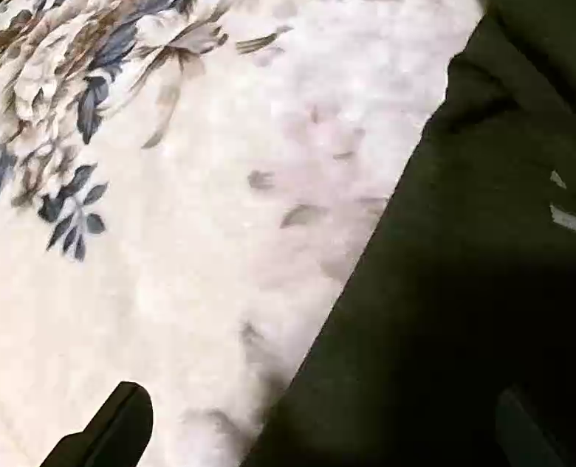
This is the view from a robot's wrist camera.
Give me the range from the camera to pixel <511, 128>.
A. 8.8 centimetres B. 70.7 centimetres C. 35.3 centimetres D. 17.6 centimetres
D.
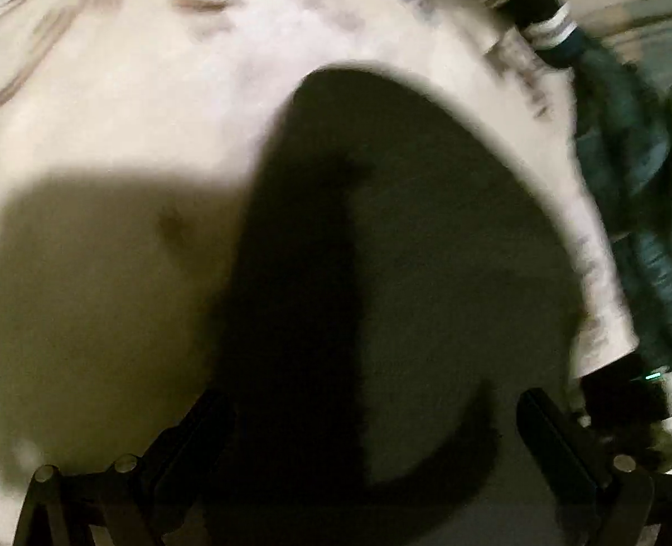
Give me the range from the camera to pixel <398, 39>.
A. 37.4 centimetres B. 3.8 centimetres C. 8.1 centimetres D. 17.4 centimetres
D.
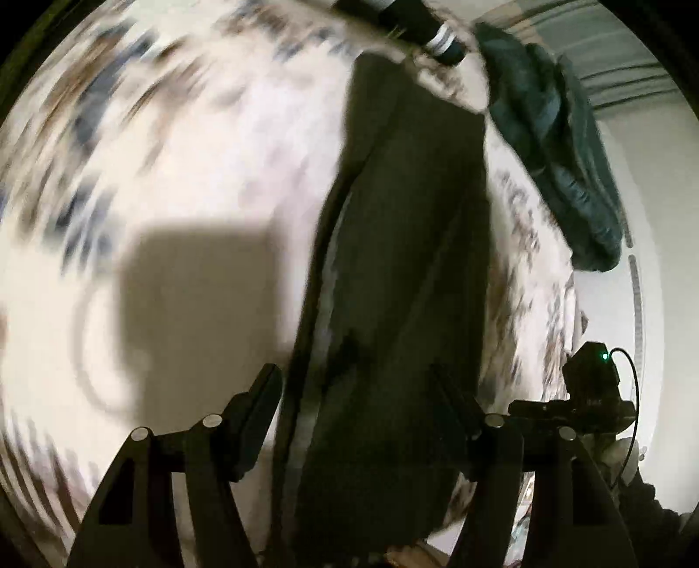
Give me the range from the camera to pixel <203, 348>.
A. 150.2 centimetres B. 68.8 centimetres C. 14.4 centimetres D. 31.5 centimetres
C.
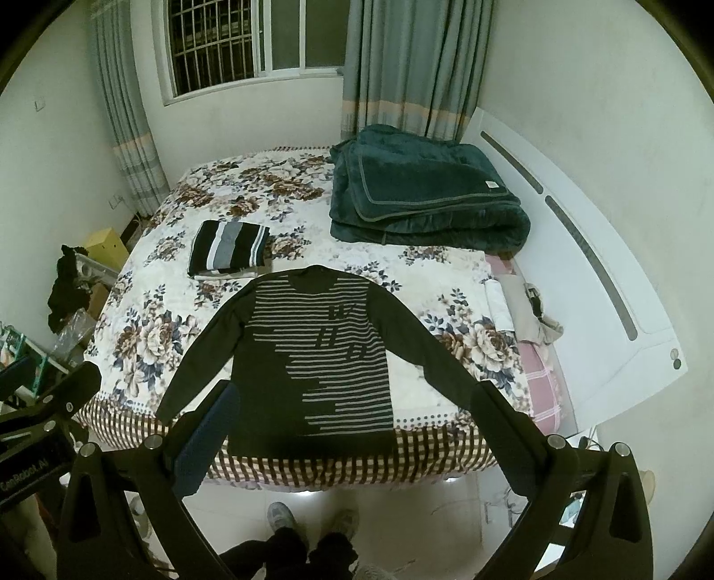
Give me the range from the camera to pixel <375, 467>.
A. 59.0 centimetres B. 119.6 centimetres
A.
